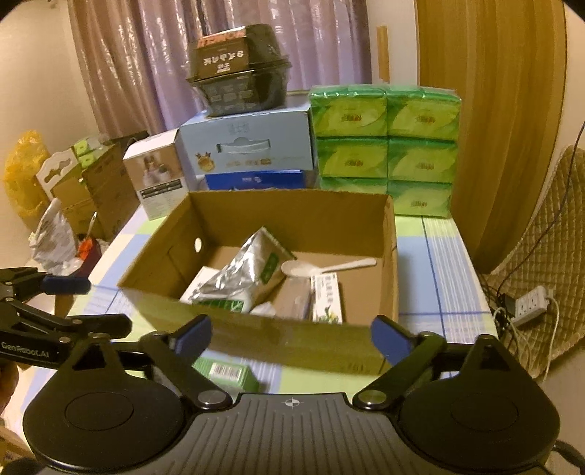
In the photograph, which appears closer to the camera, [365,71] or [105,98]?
[365,71]

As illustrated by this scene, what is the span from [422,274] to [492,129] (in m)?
0.508

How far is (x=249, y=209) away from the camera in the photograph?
17.28 inches

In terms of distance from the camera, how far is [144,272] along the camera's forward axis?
0.352 metres

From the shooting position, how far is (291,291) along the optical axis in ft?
1.388

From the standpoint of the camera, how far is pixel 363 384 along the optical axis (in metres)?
0.305

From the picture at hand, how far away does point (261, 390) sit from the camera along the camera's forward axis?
31.6 centimetres

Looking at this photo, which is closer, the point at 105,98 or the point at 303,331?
the point at 303,331

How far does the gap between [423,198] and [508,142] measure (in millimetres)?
420

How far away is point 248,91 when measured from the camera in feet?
1.436

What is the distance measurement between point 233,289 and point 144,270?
0.443ft

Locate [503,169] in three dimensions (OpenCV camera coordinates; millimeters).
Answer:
(628, -247, 607)

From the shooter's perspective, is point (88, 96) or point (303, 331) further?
point (88, 96)

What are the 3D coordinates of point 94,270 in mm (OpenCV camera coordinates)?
(-470, 43, 527)

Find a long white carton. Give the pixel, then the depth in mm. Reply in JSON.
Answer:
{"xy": [326, 297], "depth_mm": 378}

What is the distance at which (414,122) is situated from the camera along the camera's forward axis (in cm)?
39.3

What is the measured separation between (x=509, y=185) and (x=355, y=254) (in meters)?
0.635

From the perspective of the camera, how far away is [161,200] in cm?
60.9
